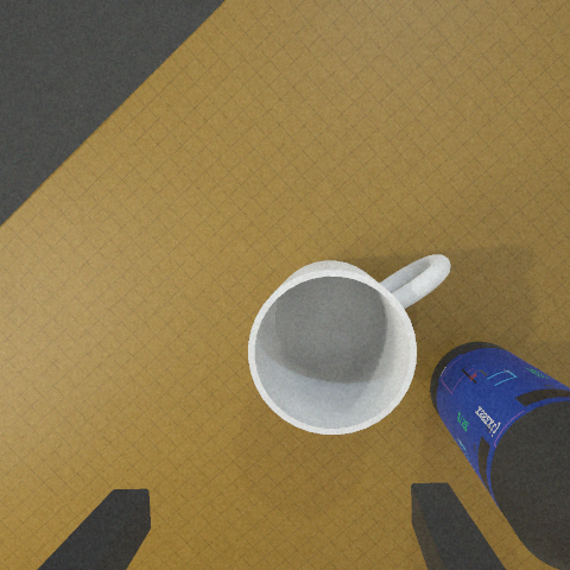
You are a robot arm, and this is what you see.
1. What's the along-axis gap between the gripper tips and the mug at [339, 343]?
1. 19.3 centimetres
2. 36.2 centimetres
1. 19.3 centimetres
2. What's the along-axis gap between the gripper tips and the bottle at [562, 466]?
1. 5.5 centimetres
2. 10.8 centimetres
1. 5.5 centimetres
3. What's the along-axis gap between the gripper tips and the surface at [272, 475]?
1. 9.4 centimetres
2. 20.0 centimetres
2. 20.0 centimetres
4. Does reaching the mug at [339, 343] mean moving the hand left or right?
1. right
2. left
1. right
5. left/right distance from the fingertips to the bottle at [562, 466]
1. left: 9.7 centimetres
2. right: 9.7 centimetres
2. right: 9.7 centimetres
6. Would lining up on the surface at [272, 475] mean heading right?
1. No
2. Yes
1. No
